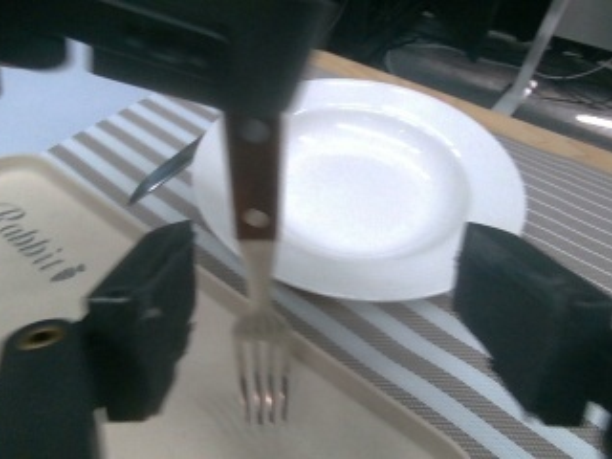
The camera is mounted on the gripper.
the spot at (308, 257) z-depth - 23.4 cm
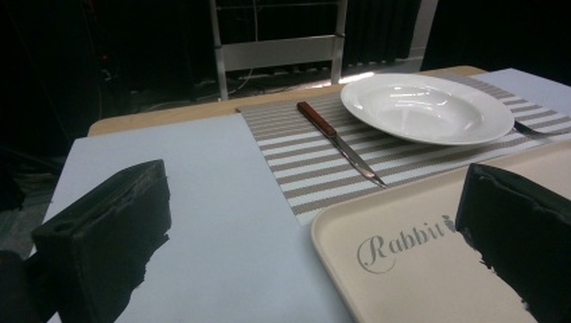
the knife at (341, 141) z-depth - 36.5 cm
